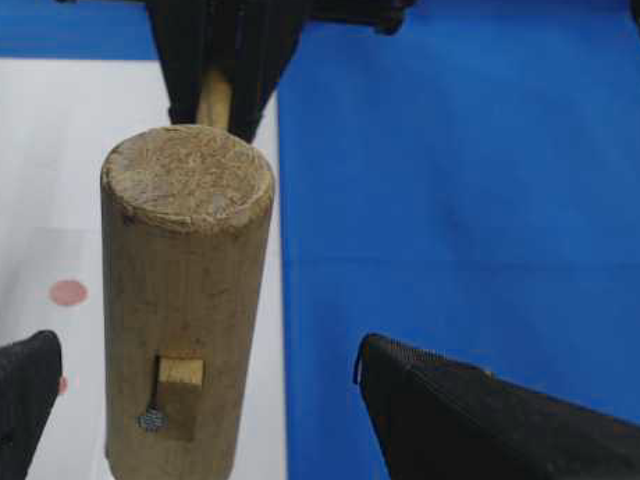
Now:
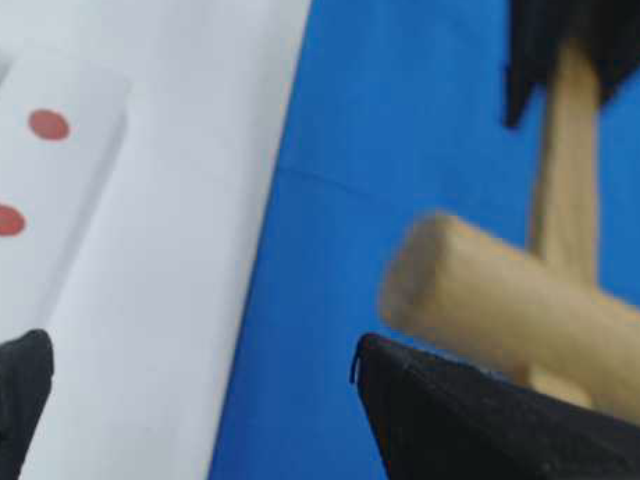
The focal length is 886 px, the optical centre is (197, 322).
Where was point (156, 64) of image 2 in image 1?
hidden
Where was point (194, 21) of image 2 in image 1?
hidden
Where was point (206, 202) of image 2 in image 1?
hidden
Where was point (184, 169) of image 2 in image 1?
hidden
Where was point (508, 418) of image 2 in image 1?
on the gripper
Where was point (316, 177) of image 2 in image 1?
[323, 260]
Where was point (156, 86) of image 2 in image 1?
hidden
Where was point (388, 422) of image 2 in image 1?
on the gripper
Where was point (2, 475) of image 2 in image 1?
on the gripper
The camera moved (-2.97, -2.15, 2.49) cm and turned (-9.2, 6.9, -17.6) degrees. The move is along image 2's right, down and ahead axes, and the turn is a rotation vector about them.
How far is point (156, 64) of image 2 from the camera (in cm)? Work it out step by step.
Match in image 1: hidden, so can't triangulate
Depth by eye: about 44.5 cm
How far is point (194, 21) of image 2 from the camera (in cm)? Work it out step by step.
Match in image 1: hidden, so can't triangulate
Depth by eye: about 47.3 cm
